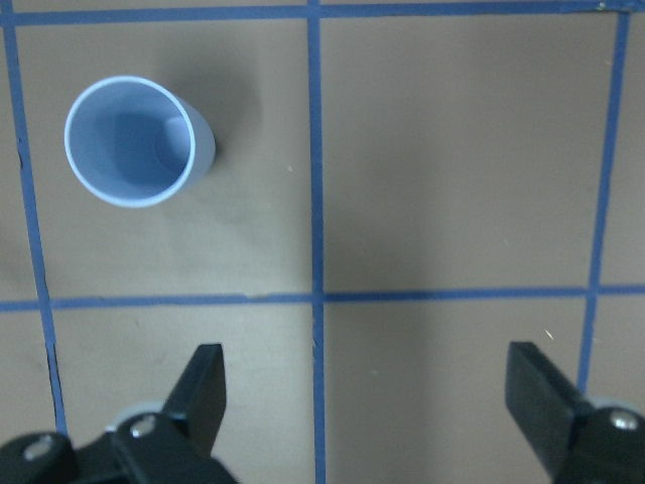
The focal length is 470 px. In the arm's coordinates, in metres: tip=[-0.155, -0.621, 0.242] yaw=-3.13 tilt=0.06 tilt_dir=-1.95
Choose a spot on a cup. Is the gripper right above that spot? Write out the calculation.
Cup: pixel (139, 145)
Spot straight below the gripper: (344, 242)
Gap right in the image ≈ -0.159 m
Gap up in the image ≈ 0.082 m
Image right, in the arm's axes = (cos(yaw), sin(yaw)) = (cos(-3.13), sin(-3.13)) = (-1.000, -0.012)
Image up, in the arm's axes = (-sin(yaw), cos(yaw)) = (0.012, -1.000)
Move = gap right × image right + gap up × image up = -0.159 × (-1.000, -0.012) + 0.082 × (0.012, -1.000) = (0.160, -0.080) m
Target = tip + move = (-0.155, -0.621) + (0.160, -0.080) = (0.005, -0.701) m
Length of the move = √(0.160² + (-0.080)²) = 0.179 m
Lined up (within 0.02 m)? 0.179 ≥ 0.02, so no
